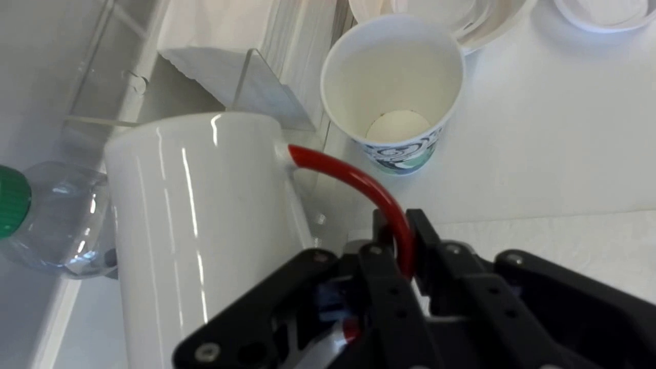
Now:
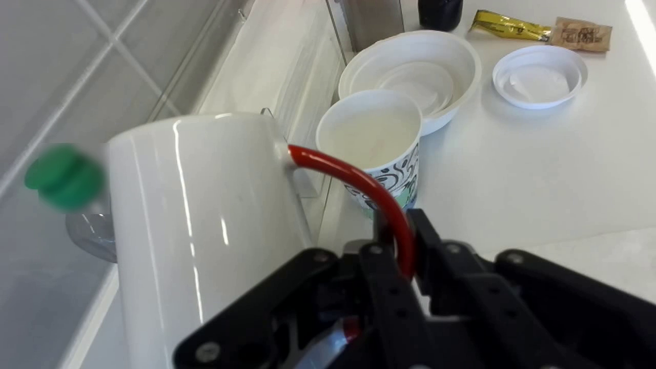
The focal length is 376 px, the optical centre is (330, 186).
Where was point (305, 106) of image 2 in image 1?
[306, 19]
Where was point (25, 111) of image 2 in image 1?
out of view
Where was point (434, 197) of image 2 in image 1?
[455, 143]
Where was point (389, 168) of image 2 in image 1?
[416, 140]
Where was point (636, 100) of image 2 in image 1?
out of view
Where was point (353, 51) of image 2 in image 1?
out of view
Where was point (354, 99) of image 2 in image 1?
[373, 26]
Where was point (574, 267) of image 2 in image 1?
[602, 246]
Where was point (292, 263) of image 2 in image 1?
on the gripper
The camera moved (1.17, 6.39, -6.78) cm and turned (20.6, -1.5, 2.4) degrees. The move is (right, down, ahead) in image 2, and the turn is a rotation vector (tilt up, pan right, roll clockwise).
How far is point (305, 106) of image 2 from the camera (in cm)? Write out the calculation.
Match in image 1: (306, 19)
Lens distortion: small
Without the rotation = (306, 19) rotated by (-20.6, 1.5, -2.4) degrees = (314, 165)
Shift in y = 165 - 106 = 59 px
Pixels from centre = 165 - 186 = -21 px
Depth = (focal length × move down - pixels from centre × move ahead) / shift = (376 × 6.39 - (-21) × (-6.78)) / 59 = (2402.64 - 142.38) / 59 = 2260.26 / 59 = 38.3 cm
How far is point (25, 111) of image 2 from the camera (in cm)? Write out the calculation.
Match in image 1: out of view, so can't triangulate
Depth by eye ≈ 25.1 cm
